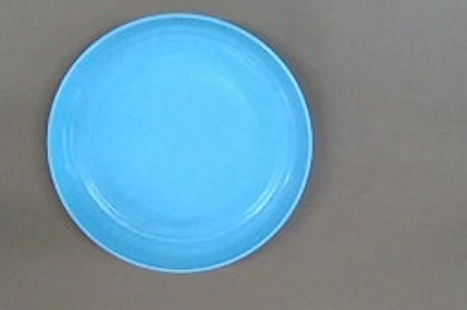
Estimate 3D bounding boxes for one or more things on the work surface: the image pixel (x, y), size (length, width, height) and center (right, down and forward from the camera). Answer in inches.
- blue plate: [179, 143]; [7.6, 7.6, 0.8]; [-1.6, -0.3, 21.6] in

